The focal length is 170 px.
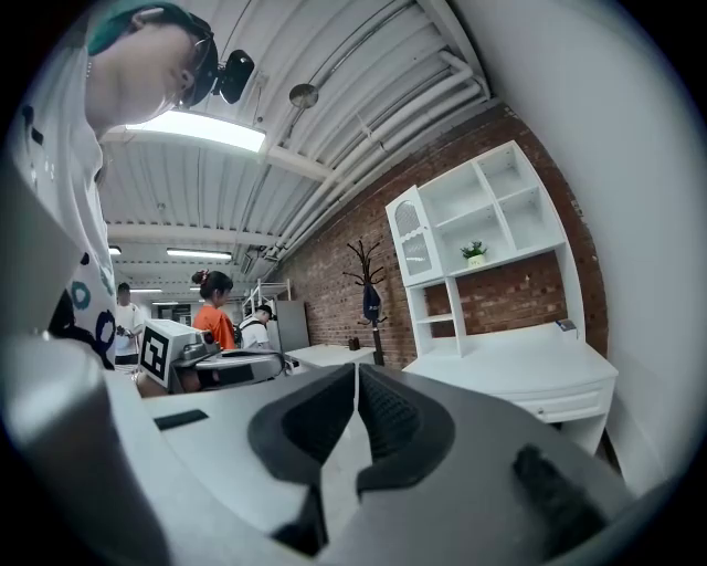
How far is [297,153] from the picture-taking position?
5.245 feet

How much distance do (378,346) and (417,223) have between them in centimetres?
100.1

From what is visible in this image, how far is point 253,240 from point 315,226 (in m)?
1.510

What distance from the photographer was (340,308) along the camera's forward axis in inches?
86.18

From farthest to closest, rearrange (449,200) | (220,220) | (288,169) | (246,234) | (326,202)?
(246,234) > (220,220) > (326,202) > (288,169) > (449,200)

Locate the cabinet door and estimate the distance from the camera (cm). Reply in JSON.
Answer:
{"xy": [409, 236], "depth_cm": 111.8}

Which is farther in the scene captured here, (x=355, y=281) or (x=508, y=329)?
(x=355, y=281)

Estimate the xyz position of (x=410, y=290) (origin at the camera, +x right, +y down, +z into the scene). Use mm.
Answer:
(383, 66, 1139)

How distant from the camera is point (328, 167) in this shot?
1867 millimetres

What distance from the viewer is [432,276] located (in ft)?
3.275

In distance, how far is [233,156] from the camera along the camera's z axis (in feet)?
4.432

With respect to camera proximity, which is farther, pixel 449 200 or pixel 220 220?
pixel 220 220

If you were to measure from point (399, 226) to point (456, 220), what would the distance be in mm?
408

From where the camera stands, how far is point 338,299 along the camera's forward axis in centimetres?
222.5

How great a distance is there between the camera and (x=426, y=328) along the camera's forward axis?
1.191 metres

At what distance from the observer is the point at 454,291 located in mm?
1011

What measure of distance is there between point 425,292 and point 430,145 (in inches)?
55.78

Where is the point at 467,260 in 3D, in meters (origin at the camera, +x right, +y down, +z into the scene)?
(0.770, -0.141, 1.020)
